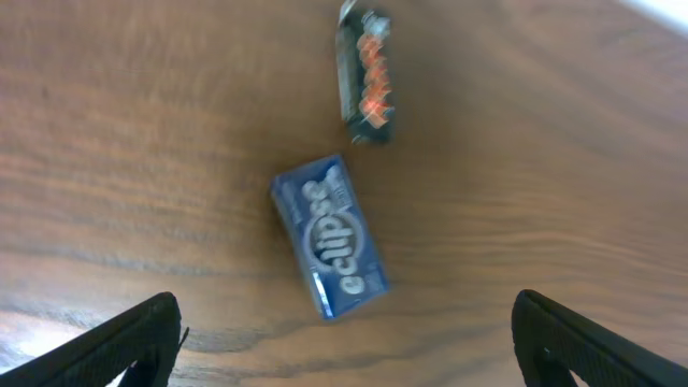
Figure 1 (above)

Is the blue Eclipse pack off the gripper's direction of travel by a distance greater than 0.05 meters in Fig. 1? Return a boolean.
false
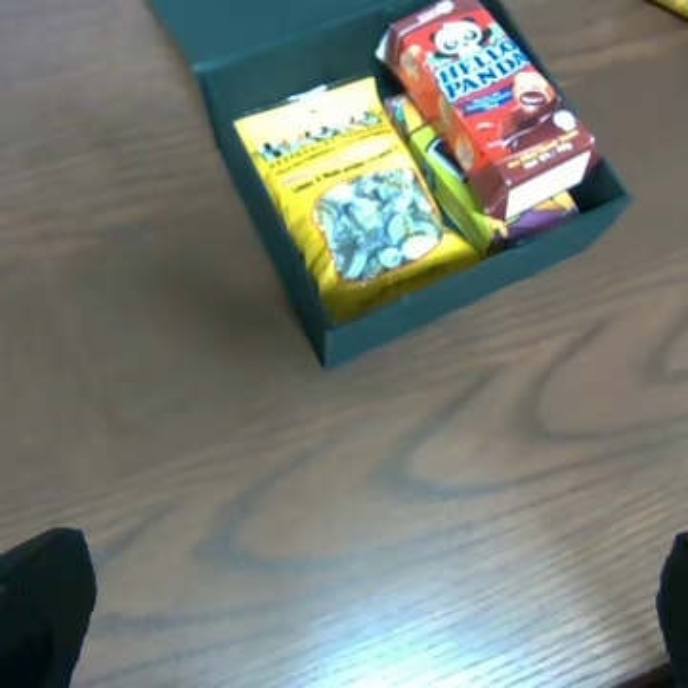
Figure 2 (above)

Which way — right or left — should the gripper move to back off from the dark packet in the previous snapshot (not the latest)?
left
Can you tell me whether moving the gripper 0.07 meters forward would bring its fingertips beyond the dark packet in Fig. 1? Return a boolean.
false
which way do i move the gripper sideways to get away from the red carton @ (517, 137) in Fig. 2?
left
